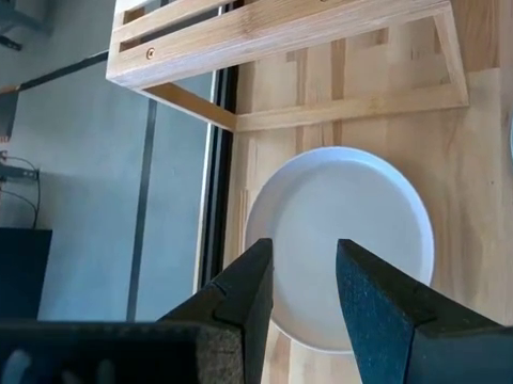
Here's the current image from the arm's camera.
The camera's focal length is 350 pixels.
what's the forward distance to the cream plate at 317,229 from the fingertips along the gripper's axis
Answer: approx. 21.6 cm
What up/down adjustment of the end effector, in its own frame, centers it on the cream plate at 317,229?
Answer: down: 9.5 cm
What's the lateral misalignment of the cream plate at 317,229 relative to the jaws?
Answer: right: 3.0 cm
